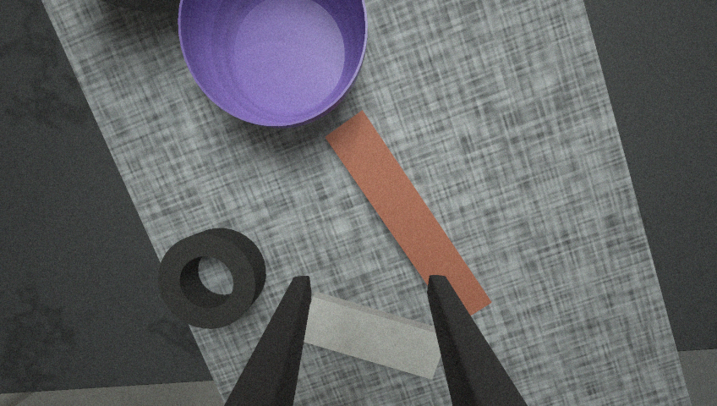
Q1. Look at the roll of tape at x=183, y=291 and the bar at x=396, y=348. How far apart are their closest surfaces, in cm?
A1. 3.3

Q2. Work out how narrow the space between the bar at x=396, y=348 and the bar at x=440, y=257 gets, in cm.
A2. 0.8

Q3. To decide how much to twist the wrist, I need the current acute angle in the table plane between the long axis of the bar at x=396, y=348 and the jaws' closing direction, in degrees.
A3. 17

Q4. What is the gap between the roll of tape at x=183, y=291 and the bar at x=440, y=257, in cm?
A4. 7.7

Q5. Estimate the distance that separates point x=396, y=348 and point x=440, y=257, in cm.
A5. 6.5

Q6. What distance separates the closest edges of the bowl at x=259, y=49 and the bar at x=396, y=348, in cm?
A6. 10.3

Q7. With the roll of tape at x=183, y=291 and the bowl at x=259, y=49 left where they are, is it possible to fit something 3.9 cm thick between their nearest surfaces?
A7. Yep.

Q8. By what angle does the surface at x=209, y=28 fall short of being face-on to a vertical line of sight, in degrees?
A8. 66

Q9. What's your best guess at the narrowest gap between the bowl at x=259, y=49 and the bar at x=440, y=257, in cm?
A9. 1.3

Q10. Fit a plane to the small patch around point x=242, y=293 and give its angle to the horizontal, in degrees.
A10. 0

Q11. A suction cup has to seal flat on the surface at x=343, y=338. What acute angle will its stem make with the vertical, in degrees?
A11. 0

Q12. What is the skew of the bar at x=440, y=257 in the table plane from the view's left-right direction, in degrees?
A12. 55

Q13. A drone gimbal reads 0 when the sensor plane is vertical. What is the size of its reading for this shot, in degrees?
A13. 83

